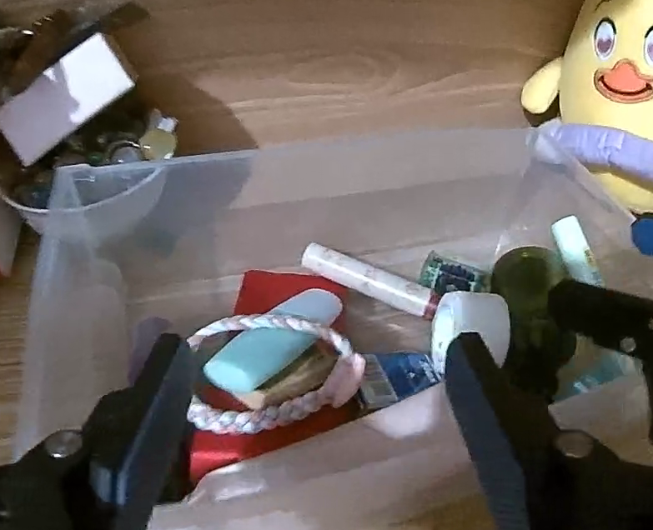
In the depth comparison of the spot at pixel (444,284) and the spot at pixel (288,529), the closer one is the spot at pixel (288,529).
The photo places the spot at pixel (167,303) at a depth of 10.2 inches.
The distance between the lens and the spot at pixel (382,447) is 6.4 inches.
